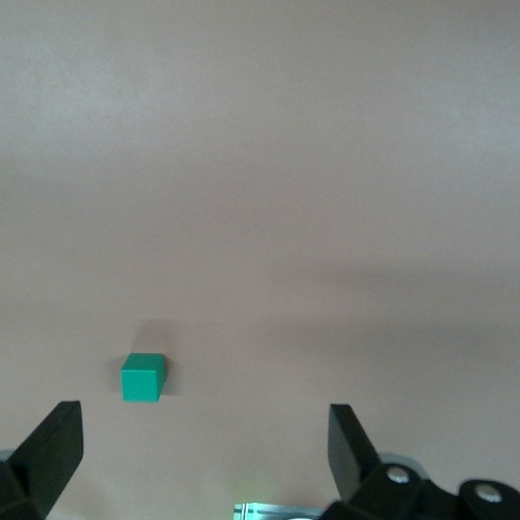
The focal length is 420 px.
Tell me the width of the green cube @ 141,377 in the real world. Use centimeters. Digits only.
6.1
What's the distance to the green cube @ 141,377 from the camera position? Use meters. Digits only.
0.564
